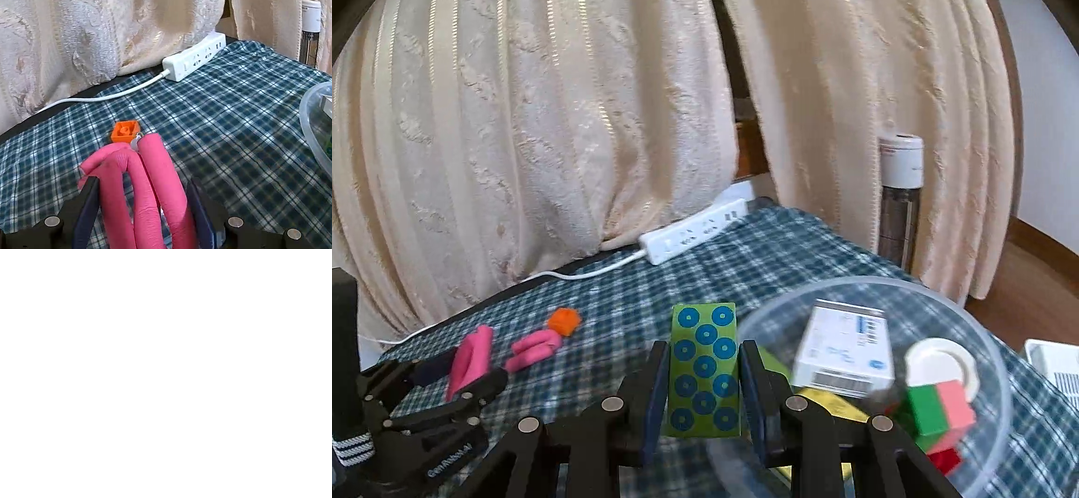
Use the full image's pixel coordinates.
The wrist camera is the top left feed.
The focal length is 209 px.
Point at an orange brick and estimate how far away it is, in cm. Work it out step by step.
Position in the image: (125, 131)
Endpoints: (111, 131), (140, 131)
Size in the image = 140 − 111 = 29 px
Physical size ≈ 3.8 cm
Depth = focal length × physical size ÷ size in the image = 209 × 3.8 ÷ 29 = 27.4 cm
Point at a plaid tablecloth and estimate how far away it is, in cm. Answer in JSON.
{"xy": [226, 117], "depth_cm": 27.5}
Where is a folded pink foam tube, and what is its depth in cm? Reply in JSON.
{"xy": [148, 202], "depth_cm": 9.8}
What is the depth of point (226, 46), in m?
0.423
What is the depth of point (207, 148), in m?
0.245
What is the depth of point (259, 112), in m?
0.265
